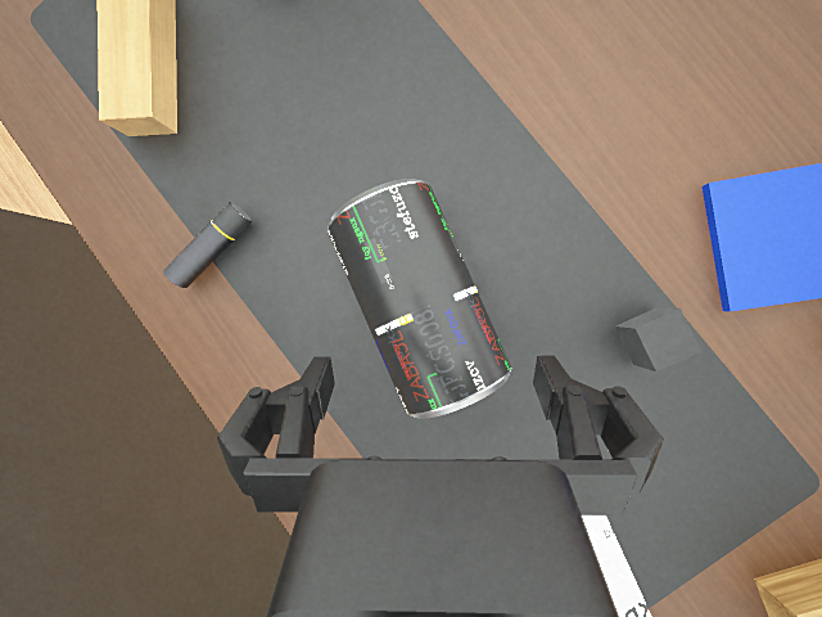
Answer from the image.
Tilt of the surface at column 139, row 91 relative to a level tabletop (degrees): 0 degrees
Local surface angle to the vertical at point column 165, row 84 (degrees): 0 degrees
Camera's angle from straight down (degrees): 5 degrees
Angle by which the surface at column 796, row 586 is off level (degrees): 90 degrees
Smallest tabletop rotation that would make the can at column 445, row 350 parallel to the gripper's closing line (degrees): 67 degrees
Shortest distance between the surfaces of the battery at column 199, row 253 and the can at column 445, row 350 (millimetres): 67 mm
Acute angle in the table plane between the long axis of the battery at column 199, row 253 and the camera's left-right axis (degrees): 44 degrees
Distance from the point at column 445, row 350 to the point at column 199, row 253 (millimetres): 178 mm
